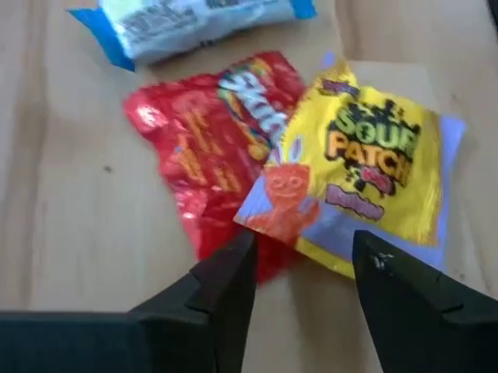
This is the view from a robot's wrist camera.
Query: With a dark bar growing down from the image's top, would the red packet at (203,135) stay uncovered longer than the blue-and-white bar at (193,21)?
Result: yes
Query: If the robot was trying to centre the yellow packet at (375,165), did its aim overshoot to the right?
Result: no
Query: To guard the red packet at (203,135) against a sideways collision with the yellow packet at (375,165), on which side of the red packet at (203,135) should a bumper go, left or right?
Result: right
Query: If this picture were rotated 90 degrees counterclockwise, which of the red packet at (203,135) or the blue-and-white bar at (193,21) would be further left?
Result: the blue-and-white bar
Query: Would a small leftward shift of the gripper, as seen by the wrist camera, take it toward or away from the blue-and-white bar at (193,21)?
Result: toward
